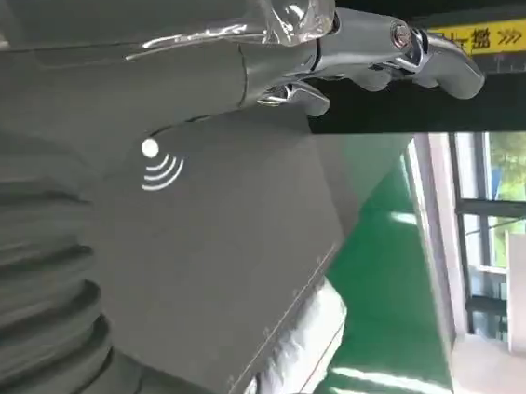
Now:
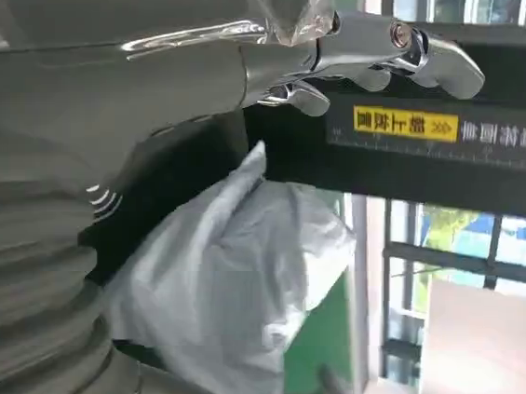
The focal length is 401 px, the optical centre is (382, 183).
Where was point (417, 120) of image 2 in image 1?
[480, 34]
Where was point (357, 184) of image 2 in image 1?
[421, 122]
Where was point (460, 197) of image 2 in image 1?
out of view
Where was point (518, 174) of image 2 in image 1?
out of view
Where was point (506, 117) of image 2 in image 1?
out of view
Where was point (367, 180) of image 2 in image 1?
[432, 115]
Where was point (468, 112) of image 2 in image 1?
out of view
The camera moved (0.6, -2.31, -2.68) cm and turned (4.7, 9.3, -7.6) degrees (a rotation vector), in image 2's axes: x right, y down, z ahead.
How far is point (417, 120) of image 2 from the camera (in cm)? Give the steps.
Match in image 1: (480, 34)
Lens distortion: small
Without the rotation = (480, 34) rotated by (-4.7, -9.3, 7.6) degrees = (427, 83)
Disparity in y = 83 - 120 = -37 px
Pixels from centre = 83 - 183 = -100 px
Depth = (focal length * move down - pixels from centre * move ahead) / disparity = (401 * (-2.31) - (-100) * (-2.68)) / (-37) = (-926.31 - 268) / (-37) = -1194.31 / (-37) = 32.3 cm
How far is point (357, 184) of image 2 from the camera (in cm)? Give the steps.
Match in image 1: (421, 122)
Lens distortion: small
Without the rotation = (421, 122) rotated by (-4.7, -9.3, 7.6) degrees = (361, 157)
Disparity in y = 157 - 184 = -27 px
Pixels from centre = 157 - 183 = -26 px
Depth = (focal length * move down - pixels from centre * move ahead) / disparity = (401 * (-2.31) - (-26) * (-2.68)) / (-27) = (-926.31 - 69.68) / (-27) = -995.99 / (-27) = 36.9 cm
